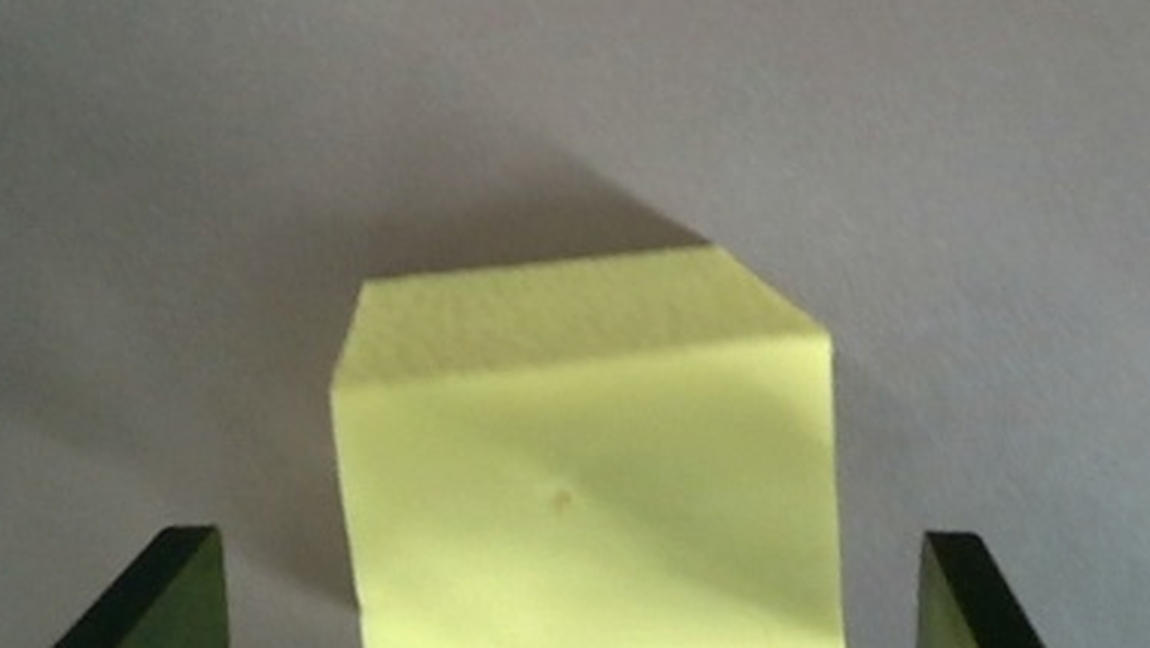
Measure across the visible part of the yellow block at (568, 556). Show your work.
True size ≈ 5.8 cm
Opposite edges: (358, 579), (836, 528)
Size in the image = √((836 - 358)² + (579 - 528)²) = 481 px
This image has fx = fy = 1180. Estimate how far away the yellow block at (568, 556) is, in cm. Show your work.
Distance = focal length · true size / size in the image = 1180 · 5.8 / 481 = 14.2 cm
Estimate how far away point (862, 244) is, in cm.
20.7
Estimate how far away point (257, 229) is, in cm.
19.1
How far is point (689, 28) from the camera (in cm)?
19.8
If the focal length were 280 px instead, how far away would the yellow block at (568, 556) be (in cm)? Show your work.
Distance = focal length · true size / size in the image = 280 · 5.8 / 481 = 3.4 cm
